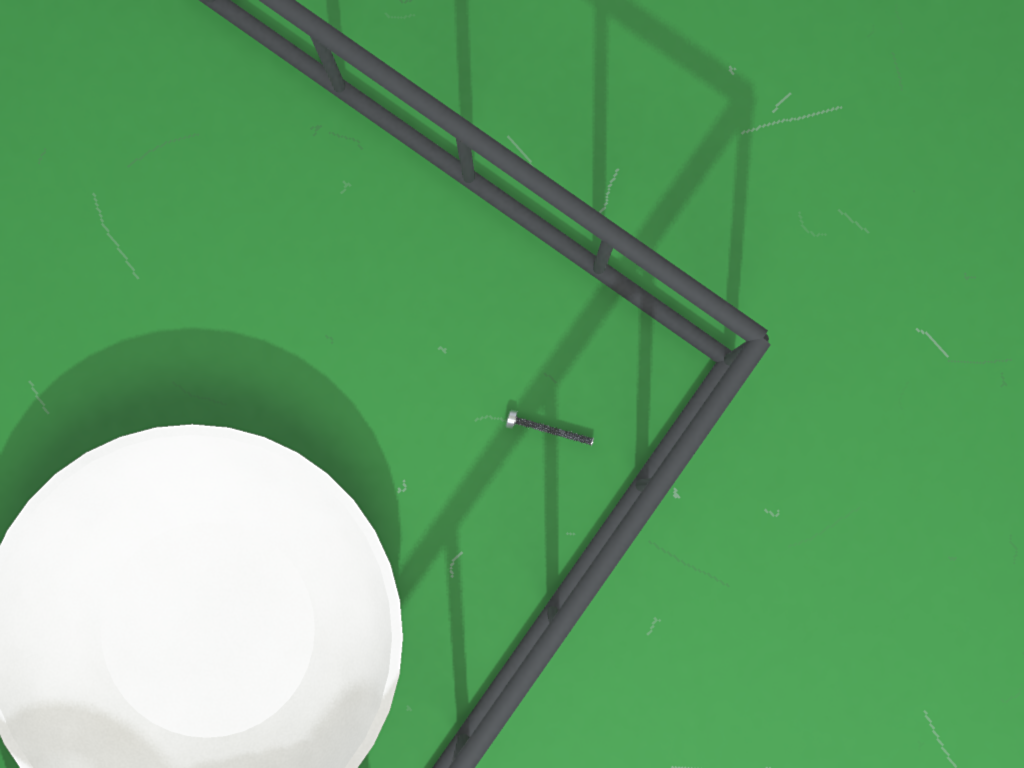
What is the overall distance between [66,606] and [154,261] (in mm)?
109

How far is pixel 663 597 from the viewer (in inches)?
23.74

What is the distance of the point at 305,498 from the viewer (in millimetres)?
583

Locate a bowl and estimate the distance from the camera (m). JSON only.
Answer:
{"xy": [194, 611], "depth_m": 0.599}

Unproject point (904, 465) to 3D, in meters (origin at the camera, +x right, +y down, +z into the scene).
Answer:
(0.121, 0.025, 0.605)

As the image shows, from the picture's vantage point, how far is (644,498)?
0.517 meters

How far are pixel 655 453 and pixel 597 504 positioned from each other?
24mm

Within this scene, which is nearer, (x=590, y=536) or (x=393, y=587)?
(x=393, y=587)

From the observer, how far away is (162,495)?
1.945 ft

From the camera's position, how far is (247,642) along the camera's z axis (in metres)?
0.599

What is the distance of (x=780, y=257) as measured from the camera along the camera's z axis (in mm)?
609

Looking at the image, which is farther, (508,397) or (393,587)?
(508,397)

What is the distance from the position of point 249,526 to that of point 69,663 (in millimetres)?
67

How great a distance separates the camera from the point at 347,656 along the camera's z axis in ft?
1.931

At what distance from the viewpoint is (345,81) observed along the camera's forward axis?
60.7 cm

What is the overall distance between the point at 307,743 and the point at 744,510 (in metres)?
0.150

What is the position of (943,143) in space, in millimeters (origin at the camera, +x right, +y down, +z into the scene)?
(134, -75, 611)
